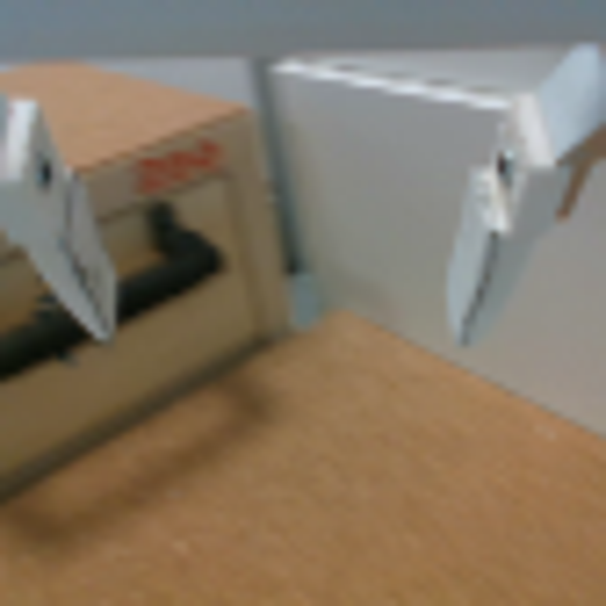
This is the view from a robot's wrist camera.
Query: I'd like to know which is nearer the camera: the surface at (443, 248) or the surface at (544, 587).
Result: The surface at (544, 587) is closer.
Query: Find the real distance, not the image one, between the surface at (479, 573) and the surface at (508, 566).
Result: About 21 millimeters apart.
Query: What depth does the camera see the surface at (220, 126) at?
Result: Its depth is about 646 millimeters.
Query: What's the z-distance of the surface at (393, 400) from the camera?
Result: It's 679 millimeters away.
Query: What distance is the surface at (508, 566) from the camera at?
Result: Roughly 519 millimeters from the viewpoint.
Query: I want to know how far the surface at (479, 573) is from the camera.
Result: 516 millimeters, roughly.
Query: How far does the surface at (465, 479) lie from the point of view of this shot?
Result: The depth is 593 millimeters.
